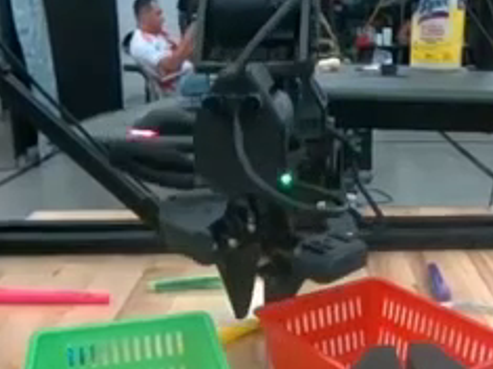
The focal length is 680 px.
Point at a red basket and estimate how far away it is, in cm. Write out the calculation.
Pixel: (324, 326)
Endpoints: (269, 352), (490, 327)
Apparent size = sqrt((490 - 269)^2 + (352 - 327)^2) = 222 px
Real size: about 14.9 cm
Distance = focal length * real size / apparent size = 680 * 14.9 / 222 = 45.6 cm
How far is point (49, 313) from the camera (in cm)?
60.4
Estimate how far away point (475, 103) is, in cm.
102.7
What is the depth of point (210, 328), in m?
0.446
